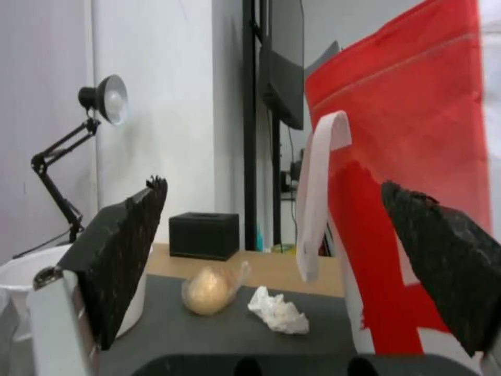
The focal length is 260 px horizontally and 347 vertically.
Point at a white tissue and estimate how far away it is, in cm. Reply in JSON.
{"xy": [281, 315], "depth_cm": 43.2}
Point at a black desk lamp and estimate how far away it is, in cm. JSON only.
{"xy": [107, 98], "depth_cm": 81.0}
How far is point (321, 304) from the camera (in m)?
0.51
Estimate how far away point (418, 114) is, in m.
0.17
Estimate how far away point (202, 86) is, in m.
0.91
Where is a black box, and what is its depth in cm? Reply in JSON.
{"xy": [201, 235], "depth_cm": 78.6}
